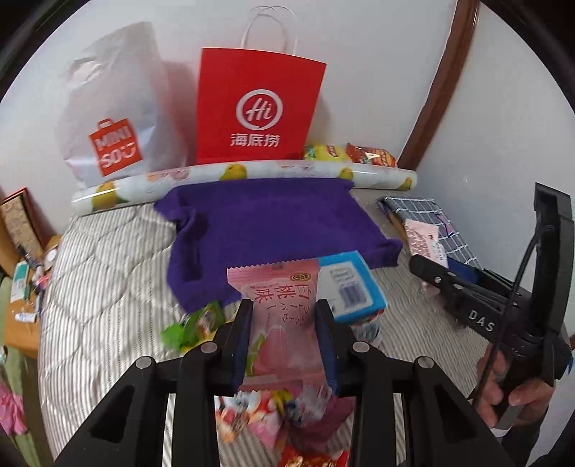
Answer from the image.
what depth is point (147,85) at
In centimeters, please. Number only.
21.2
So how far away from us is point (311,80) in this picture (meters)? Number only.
0.316
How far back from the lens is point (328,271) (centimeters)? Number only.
25.2
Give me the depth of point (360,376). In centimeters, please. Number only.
6.3
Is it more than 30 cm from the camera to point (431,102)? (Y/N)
Y
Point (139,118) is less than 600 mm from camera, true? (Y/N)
Y
